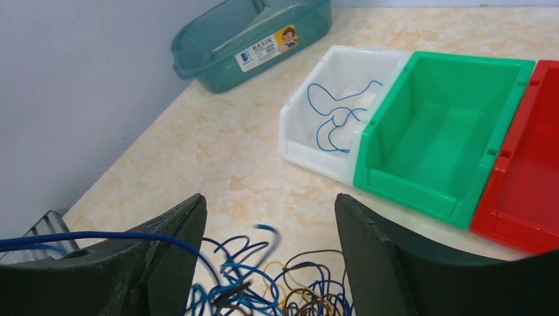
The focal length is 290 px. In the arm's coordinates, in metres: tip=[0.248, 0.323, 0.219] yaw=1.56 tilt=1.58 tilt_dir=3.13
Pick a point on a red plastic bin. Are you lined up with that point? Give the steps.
Red plastic bin: at (523, 210)
Going straight down, the gripper lands at: (348, 300)
Gap right in the image ≈ 0.185 m
Gap up in the image ≈ 0.062 m
Image right, in the arm's axes = (cos(yaw), sin(yaw)) = (cos(1.56), sin(1.56)) = (0.011, 1.000)
Image up, in the arm's axes = (-sin(yaw), cos(yaw)) = (-1.000, 0.011)
Move = gap right · image right + gap up · image up = 0.185 · (0.011, 1.000) + 0.062 · (-1.000, 0.011) = (-0.060, 0.186) m
Goal = tip + move = (0.248, 0.323) + (-0.060, 0.186) = (0.188, 0.509) m
Length of the move = √((-0.060)² + 0.186²) = 0.195 m
Lined up (within 0.02 m)? 0.195 ≥ 0.02, so no
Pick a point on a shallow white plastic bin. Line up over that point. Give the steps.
Shallow white plastic bin: at (329, 111)
Going straight down, the gripper lands at: (348, 300)
Gap right in the image ≈ 0.016 m (measured parallel to the ground, though from here the point appears left of the landing spot)
Gap up in the image ≈ 0.264 m
Image right, in the arm's axes = (cos(yaw), sin(yaw)) = (cos(1.56), sin(1.56)) = (0.011, 1.000)
Image up, in the arm's axes = (-sin(yaw), cos(yaw)) = (-1.000, 0.011)
Move = gap right · image right + gap up · image up = 0.016 · (0.011, 1.000) + 0.264 · (-1.000, 0.011) = (-0.264, 0.019) m
Goal = tip + move = (0.248, 0.323) + (-0.264, 0.019) = (-0.016, 0.342) m
Length of the move = √((-0.264)² + 0.019²) = 0.265 m
Lined up before moving (within 0.02 m)? 0.265 ≥ 0.02, so no
